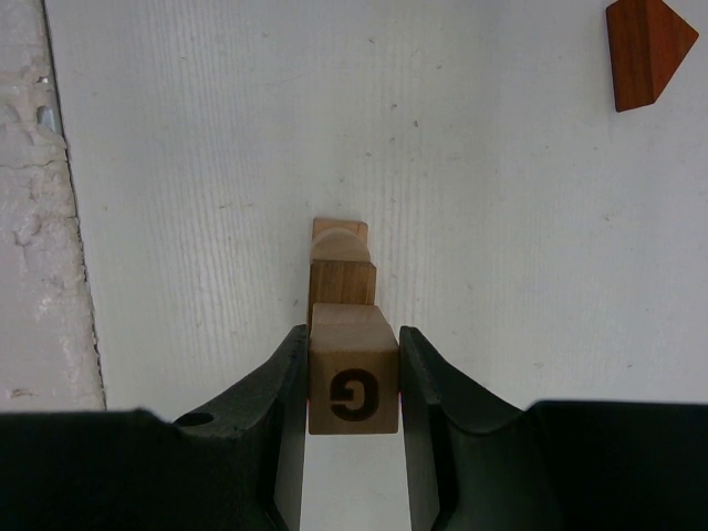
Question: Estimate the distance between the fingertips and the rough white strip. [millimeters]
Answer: 196

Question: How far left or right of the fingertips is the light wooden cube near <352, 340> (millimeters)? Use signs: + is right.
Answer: -2

